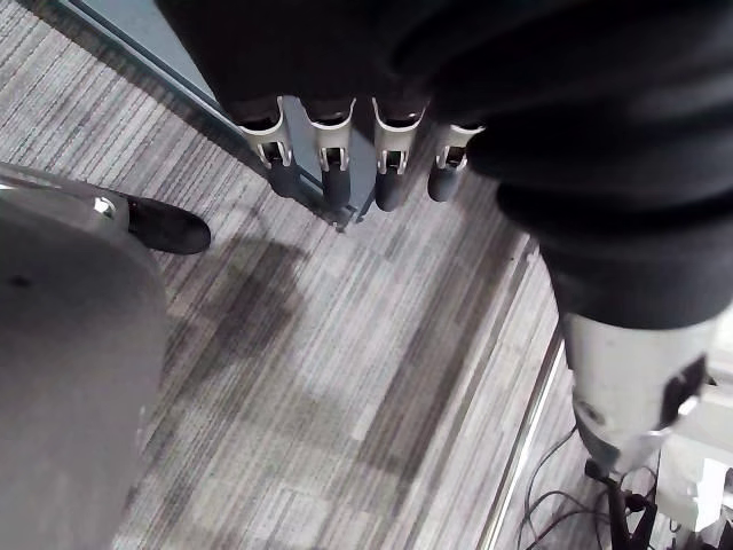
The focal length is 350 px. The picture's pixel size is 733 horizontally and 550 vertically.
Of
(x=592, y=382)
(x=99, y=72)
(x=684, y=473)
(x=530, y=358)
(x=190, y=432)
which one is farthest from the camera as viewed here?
(x=684, y=473)

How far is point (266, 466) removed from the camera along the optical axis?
59.9cm

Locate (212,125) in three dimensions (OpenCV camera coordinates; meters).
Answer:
(-0.244, -0.236, 0.516)

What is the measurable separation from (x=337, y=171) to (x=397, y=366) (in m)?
0.59

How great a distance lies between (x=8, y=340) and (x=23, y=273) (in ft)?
0.11

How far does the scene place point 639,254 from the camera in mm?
66

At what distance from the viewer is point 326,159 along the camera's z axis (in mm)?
151

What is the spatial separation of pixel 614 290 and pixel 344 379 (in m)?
0.61

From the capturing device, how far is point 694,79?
0.149ft

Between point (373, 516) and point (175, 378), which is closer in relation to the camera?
point (175, 378)

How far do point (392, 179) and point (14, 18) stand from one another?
1.969 feet

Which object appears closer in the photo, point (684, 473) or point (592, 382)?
point (592, 382)

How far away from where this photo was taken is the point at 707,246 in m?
0.06

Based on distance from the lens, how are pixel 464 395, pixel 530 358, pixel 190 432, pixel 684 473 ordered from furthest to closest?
pixel 684 473, pixel 530 358, pixel 464 395, pixel 190 432

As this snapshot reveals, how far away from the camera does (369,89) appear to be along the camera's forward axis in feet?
0.25

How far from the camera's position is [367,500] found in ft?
2.25

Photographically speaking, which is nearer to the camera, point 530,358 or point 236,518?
point 236,518

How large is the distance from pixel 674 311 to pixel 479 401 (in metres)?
0.79

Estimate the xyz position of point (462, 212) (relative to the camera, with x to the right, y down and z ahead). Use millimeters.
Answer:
(180, -155, 745)

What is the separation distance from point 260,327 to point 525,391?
657 mm

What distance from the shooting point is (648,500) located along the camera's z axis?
100.9cm

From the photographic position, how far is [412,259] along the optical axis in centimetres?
70.0

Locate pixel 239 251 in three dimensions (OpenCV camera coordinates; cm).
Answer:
(-22.0, -5.4, 55.6)
